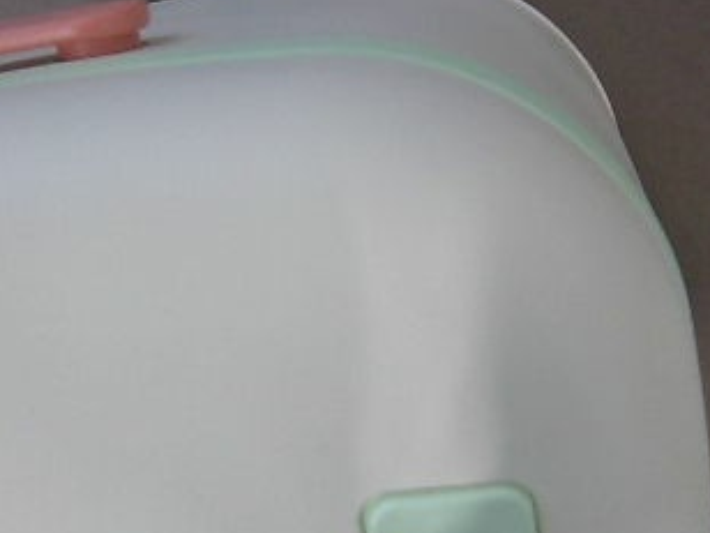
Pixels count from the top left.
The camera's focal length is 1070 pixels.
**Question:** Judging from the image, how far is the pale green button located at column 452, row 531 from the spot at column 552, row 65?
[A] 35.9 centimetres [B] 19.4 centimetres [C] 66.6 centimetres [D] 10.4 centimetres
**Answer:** [D]

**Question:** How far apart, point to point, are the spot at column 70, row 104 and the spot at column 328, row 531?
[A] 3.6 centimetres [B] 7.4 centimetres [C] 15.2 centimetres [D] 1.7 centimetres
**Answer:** [B]

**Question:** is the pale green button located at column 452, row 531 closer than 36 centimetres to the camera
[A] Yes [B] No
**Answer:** [A]

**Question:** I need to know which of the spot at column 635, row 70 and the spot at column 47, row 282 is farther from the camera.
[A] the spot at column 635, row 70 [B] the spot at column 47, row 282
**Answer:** [A]

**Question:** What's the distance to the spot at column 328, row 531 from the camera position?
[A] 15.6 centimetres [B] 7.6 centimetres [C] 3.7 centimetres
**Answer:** [A]

